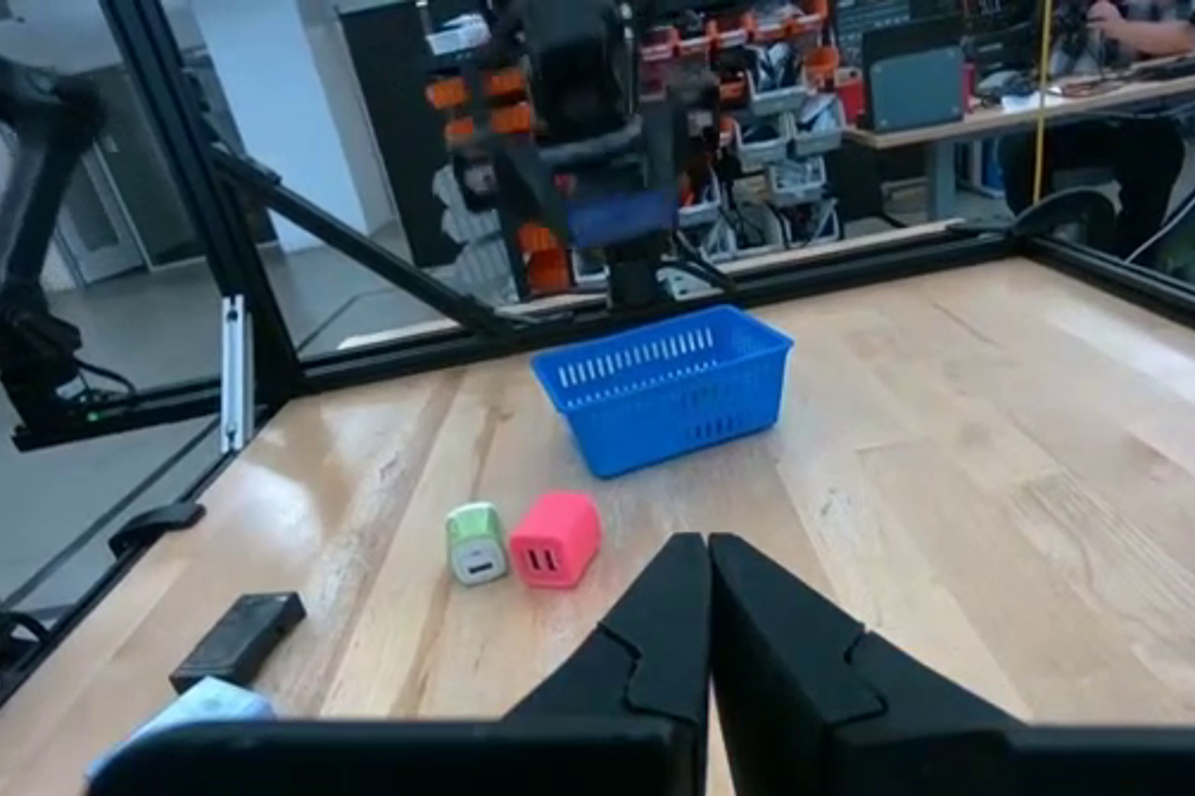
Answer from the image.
**Question:** Would the blue basket seen at (664,390) overhang the gripper less than the red charger block seen at (559,533) does?
**Answer:** No

**Question:** If a slot were cut just big enough for the red charger block seen at (559,533) to pass through lying flat, could the blue basket seen at (664,390) also pass through it?
**Answer:** No

